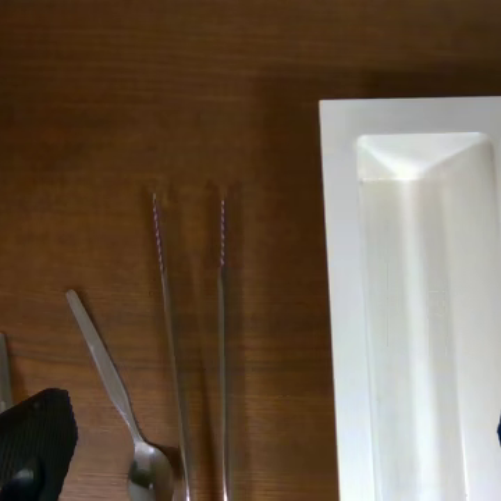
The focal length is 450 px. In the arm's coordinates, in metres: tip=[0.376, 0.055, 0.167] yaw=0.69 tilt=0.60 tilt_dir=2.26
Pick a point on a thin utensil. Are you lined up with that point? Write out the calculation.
Thin utensil: at (157, 223)
Where the gripper would land if lowered vertically: (288, 350)
Gap right in the picture ≈ -0.081 m
Gap up in the picture ≈ 0.075 m
Picture right, in the arm's axes = (cos(yaw), sin(yaw)) = (cos(0.69), sin(0.69)) = (0.771, 0.637)
Picture up, in the arm's axes = (-sin(yaw), cos(yaw)) = (-0.637, 0.771)
Move = gap right · picture right + gap up · picture up = -0.081 · (0.771, 0.637) + 0.075 · (-0.637, 0.771) = (-0.110, 0.006) m
Target = tip + move = (0.376, 0.055) + (-0.110, 0.006) = (0.266, 0.061) m
Length of the move = √((-0.110)² + 0.006²) = 0.110 m
Lined up (within 0.02 m)? 0.110 ≥ 0.02, so no
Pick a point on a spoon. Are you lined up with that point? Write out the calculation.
Spoon: at (152, 475)
Where the gripper would land if lowered vertically: (288, 350)
Gap right in the picture ≈ -0.077 m
Gap up in the picture ≈ -0.071 m
Picture right, in the arm's axes = (cos(yaw), sin(yaw)) = (cos(0.69), sin(0.69)) = (0.771, 0.637)
Picture up, in the arm's axes = (-sin(yaw), cos(yaw)) = (-0.637, 0.771)
Move = gap right · picture right + gap up · picture up = -0.077 · (0.771, 0.637) + (-0.071) · (-0.637, 0.771) = (-0.014, -0.104) m
Target = tip + move = (0.376, 0.055) + (-0.014, -0.104) = (0.362, -0.049) m
Length of the move = √((-0.014)² + (-0.104)²) = 0.105 m
Lined up (within 0.02 m)? 0.105 ≥ 0.02, so no
